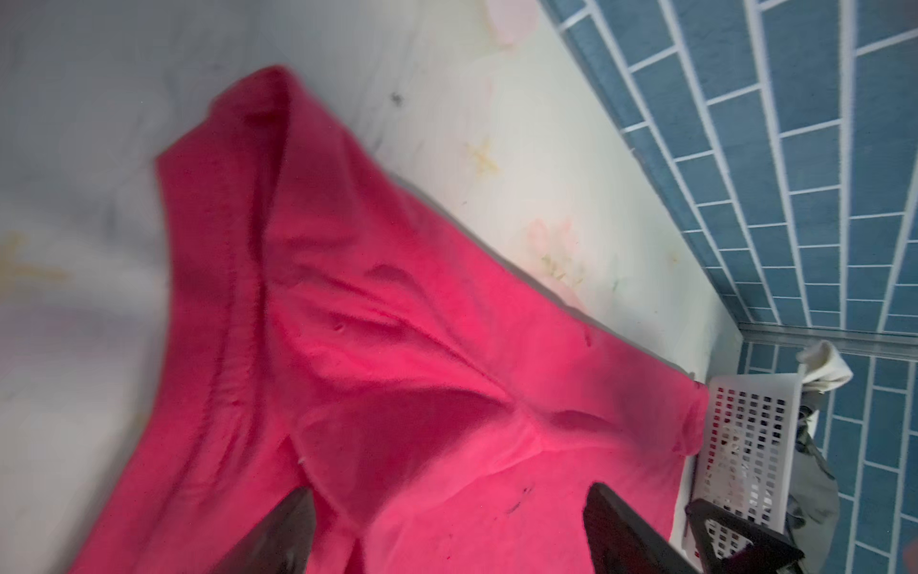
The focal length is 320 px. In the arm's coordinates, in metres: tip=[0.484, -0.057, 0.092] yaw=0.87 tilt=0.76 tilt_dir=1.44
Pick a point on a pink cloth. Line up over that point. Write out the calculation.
Pink cloth: pixel (371, 371)
Going straight down, the gripper lands at: (361, 432)
Gap right in the picture ≈ 0.010 m
Gap up in the picture ≈ 0.021 m
Picture right, in the arm's axes = (cos(yaw), sin(yaw)) = (cos(0.87), sin(0.87)) = (0.645, 0.764)
Picture up, in the arm's axes = (-sin(yaw), cos(yaw)) = (-0.764, 0.645)
Move = gap right × picture right + gap up × picture up = 0.010 × (0.645, 0.764) + 0.021 × (-0.764, 0.645) = (-0.010, 0.021) m
New position = tip + move = (0.484, -0.057) + (-0.010, 0.021) = (0.474, -0.036) m
Length of the move = √((-0.010)² + 0.021²) = 0.023 m
Lined up to begin with (within 0.02 m)? 0.023 ≥ 0.02, so no
